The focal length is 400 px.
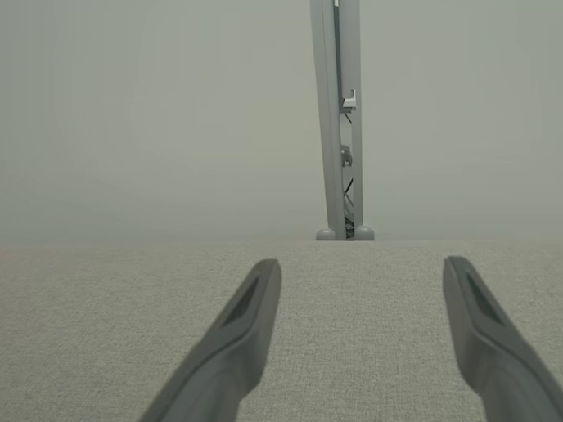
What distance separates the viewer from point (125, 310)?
39.8cm

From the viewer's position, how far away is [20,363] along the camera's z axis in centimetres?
34.9

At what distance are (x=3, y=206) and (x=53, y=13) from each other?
39.9cm

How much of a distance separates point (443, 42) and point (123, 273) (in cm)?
56.1

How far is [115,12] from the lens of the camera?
704 millimetres

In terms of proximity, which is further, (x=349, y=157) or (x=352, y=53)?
(x=349, y=157)

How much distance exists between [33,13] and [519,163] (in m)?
0.84

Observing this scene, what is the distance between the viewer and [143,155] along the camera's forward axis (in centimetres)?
80.0

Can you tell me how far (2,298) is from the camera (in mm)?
449

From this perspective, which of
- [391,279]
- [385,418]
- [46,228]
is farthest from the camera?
[46,228]

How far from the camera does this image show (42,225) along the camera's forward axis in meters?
0.90

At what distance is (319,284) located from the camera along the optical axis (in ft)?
1.31

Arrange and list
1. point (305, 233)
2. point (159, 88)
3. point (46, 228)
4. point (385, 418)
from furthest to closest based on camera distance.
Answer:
point (46, 228)
point (305, 233)
point (159, 88)
point (385, 418)

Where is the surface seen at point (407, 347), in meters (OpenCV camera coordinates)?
(0.099, 0.109, 0.302)

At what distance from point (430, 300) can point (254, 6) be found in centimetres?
53.2

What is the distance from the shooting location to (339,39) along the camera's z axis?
26.60 inches

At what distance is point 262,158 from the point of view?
2.500 ft

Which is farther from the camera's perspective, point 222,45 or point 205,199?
point 205,199

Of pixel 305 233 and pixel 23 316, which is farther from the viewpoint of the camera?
pixel 305 233

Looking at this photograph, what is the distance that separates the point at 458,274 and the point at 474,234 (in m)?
0.73

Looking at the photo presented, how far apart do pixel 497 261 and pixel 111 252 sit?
0.46 metres

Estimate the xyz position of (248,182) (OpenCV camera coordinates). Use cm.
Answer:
(-6.0, -5.1, 78.7)

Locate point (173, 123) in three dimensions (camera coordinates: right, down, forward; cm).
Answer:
(-18.4, -15.1, 76.5)
